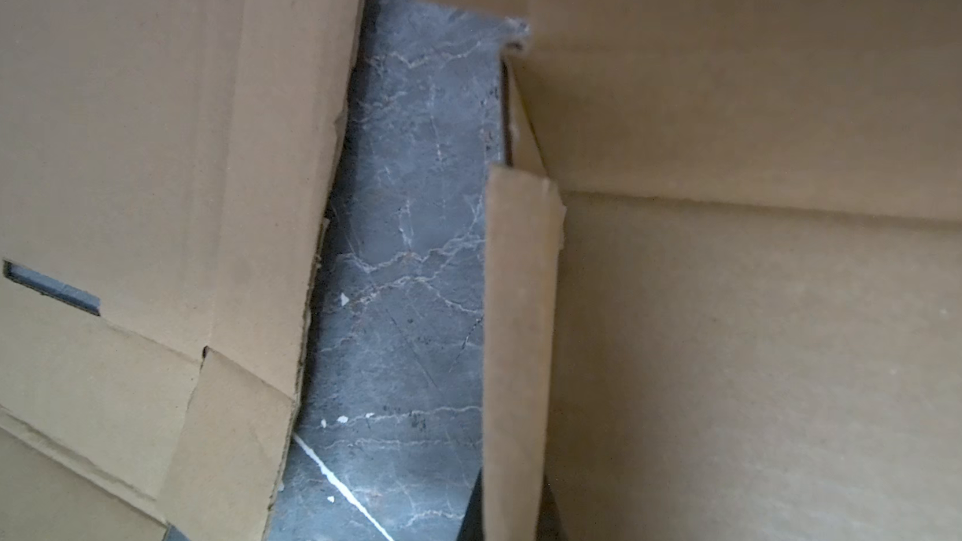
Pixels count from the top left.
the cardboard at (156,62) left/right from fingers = 11.5 centimeters to the left
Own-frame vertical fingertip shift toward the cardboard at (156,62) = up
